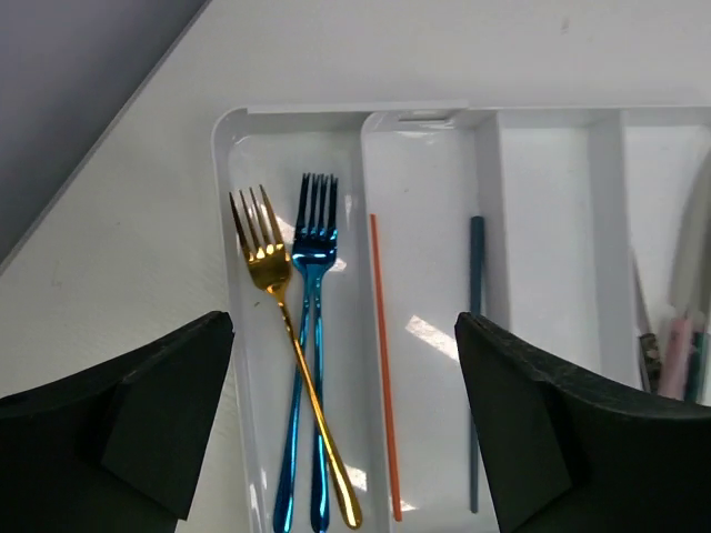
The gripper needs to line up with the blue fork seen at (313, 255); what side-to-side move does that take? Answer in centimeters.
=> 2.0 cm to the left
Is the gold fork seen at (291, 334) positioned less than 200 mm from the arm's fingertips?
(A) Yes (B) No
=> A
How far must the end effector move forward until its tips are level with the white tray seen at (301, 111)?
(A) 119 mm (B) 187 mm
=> A
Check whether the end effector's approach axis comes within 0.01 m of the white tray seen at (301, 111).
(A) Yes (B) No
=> B
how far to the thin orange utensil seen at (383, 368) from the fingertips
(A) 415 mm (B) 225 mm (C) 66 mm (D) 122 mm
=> D
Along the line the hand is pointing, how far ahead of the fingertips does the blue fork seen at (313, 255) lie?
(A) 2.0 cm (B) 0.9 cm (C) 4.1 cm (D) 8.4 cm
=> D
